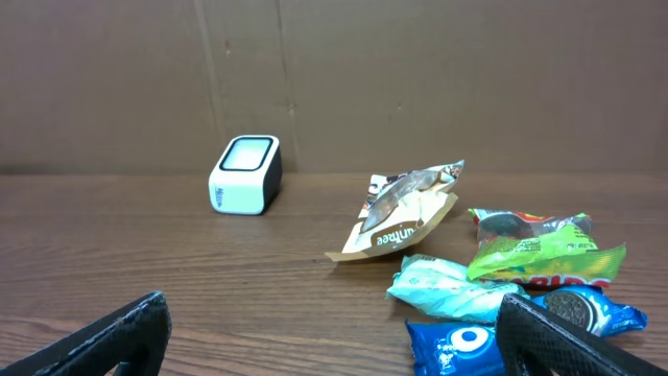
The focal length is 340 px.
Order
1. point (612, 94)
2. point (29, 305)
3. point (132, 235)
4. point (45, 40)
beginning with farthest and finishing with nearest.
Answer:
point (45, 40), point (612, 94), point (132, 235), point (29, 305)

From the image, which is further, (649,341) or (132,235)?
(132,235)

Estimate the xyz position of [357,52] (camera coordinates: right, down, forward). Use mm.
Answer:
(44, -223, 564)

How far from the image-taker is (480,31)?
524mm

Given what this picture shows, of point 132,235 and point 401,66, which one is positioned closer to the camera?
point 132,235

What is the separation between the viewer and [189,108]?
647 mm

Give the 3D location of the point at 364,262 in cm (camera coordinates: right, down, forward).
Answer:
(4.0, 9.0, 39.9)

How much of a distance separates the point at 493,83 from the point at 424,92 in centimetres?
11.0

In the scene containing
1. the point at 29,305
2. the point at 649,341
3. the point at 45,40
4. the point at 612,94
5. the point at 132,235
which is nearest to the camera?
the point at 649,341

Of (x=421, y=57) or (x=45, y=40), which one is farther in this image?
(x=45, y=40)

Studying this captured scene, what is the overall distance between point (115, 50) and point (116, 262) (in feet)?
1.371

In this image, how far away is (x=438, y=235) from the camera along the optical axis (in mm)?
437

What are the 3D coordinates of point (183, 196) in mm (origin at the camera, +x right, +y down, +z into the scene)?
(-261, 19, 597)

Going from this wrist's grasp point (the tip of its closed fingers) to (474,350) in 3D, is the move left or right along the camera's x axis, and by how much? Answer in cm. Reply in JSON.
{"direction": "right", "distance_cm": 10.6}

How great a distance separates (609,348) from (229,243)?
1.431ft

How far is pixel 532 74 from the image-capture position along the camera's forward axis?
1.767 ft

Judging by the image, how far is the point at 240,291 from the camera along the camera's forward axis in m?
0.367

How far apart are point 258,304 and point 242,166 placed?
24.0 cm

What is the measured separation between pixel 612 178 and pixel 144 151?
86.0cm

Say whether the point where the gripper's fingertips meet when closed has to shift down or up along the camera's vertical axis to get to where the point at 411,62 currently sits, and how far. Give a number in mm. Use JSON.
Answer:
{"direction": "up", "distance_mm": 240}

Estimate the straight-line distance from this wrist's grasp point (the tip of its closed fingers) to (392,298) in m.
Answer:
0.269

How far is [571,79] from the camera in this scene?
533mm

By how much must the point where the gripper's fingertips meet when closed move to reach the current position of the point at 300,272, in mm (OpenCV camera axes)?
(-35, 64, 297)

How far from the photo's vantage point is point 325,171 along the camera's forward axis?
2.147 ft

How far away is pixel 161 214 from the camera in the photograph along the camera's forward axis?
1.777 ft

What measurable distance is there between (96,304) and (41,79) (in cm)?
56.2

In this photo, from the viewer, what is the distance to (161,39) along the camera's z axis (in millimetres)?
602
